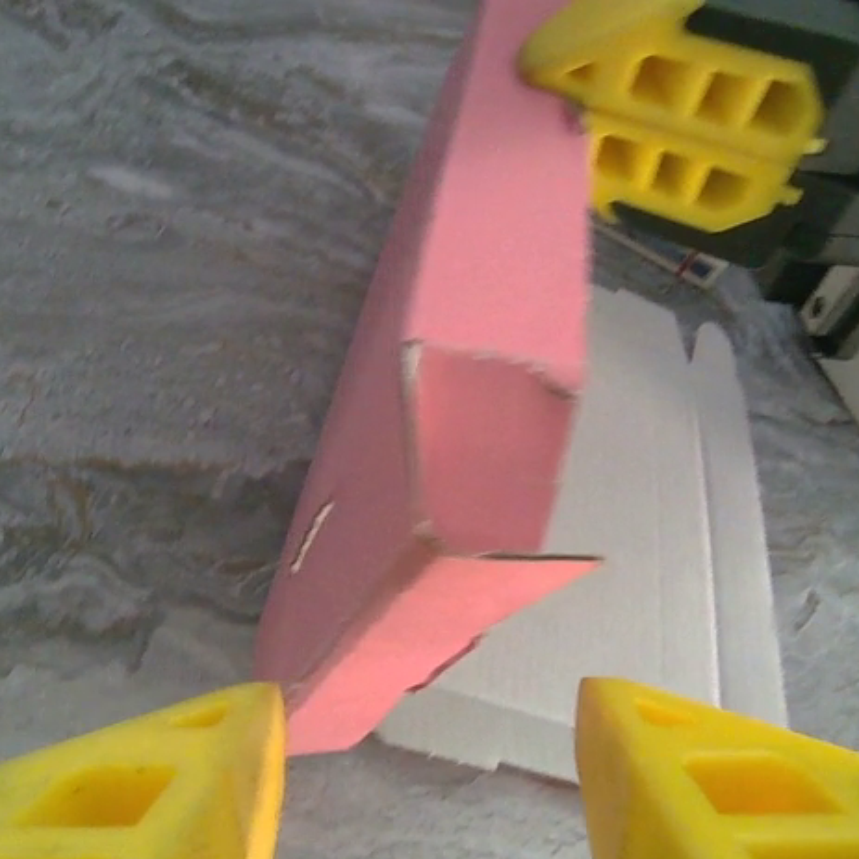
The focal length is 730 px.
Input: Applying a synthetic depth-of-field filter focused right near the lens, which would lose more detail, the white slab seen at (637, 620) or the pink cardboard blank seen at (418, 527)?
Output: The white slab.
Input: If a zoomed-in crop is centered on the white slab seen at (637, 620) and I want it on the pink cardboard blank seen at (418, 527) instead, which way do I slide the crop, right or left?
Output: Left.
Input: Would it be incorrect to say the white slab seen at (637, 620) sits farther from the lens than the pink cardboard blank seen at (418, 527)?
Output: No.
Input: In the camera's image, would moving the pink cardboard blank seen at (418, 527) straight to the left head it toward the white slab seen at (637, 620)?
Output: No.
